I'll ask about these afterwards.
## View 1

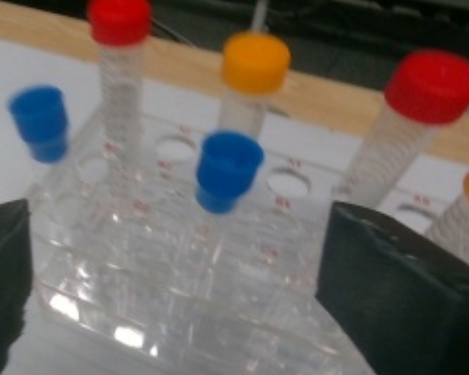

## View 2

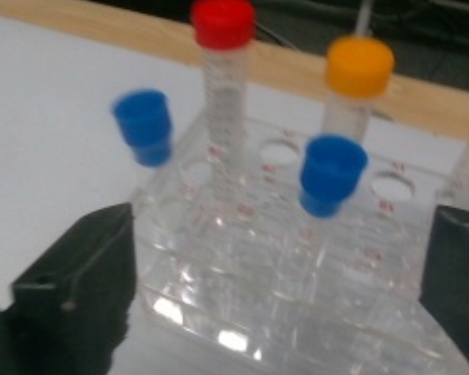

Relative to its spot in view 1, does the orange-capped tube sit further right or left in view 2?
right
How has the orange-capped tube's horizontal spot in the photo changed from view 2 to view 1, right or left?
left
